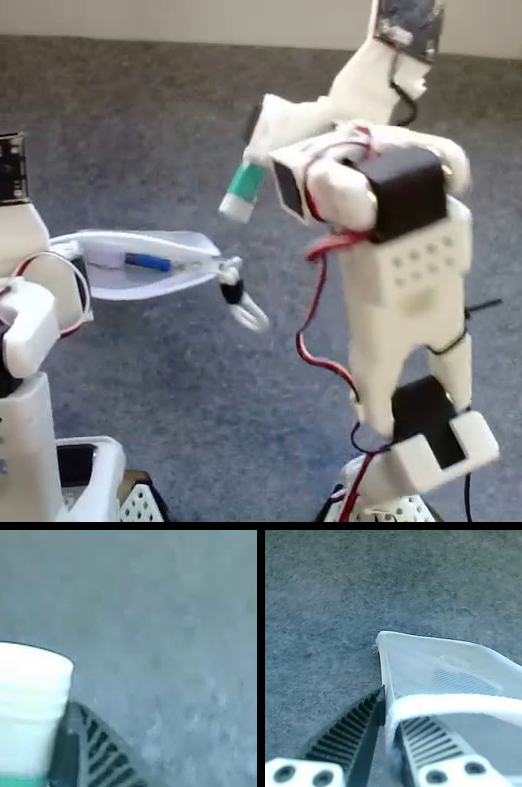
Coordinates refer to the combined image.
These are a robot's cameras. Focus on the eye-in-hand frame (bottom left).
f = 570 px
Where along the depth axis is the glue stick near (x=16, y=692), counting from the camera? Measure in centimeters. Roughly 11.9 cm from the viewpoint.
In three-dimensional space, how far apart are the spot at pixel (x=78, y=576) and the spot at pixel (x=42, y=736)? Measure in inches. Somewhere around 11.2 in.
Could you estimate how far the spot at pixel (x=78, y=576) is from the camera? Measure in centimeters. 39.8 cm from the camera.
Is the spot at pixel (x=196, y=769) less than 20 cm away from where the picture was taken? no
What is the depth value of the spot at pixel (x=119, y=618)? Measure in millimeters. Around 382 mm.
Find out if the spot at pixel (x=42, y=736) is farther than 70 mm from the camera yes
